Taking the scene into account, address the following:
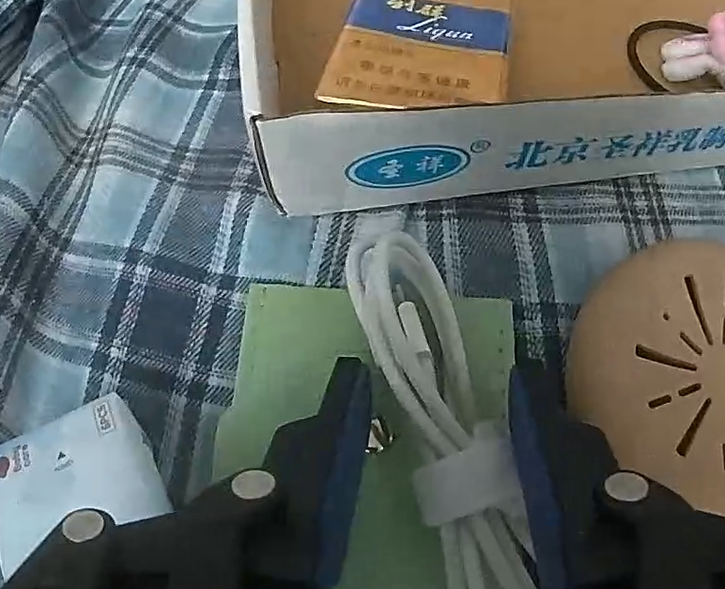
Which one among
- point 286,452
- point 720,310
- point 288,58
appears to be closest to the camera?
point 286,452

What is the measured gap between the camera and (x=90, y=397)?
0.464 feet

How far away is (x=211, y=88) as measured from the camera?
0.627 feet

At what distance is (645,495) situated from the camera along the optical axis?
0.242 ft

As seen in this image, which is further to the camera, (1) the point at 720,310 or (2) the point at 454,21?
(2) the point at 454,21

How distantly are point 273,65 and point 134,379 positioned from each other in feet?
0.346

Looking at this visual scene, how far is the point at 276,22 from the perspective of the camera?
0.199 meters

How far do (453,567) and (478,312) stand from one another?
0.215ft

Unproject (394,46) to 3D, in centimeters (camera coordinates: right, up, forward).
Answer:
(0.9, 7.5, 16.3)

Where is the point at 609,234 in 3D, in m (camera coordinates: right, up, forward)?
(0.073, 0.017, 0.159)

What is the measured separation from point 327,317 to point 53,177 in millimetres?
108

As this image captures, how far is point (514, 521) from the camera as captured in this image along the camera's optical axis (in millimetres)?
106

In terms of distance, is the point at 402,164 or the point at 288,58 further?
the point at 288,58

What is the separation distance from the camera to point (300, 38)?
7.63 inches

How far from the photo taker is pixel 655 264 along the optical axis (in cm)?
13.4

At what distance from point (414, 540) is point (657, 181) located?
5.24 inches

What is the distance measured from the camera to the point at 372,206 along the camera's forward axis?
158 mm

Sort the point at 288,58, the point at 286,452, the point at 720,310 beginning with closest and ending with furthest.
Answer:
the point at 286,452 → the point at 720,310 → the point at 288,58

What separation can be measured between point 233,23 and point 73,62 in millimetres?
67

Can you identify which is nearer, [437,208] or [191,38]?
[437,208]

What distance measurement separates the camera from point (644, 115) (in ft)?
0.436

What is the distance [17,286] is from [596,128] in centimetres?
16.8

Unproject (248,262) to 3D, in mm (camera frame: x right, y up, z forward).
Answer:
(-32, 8, 158)
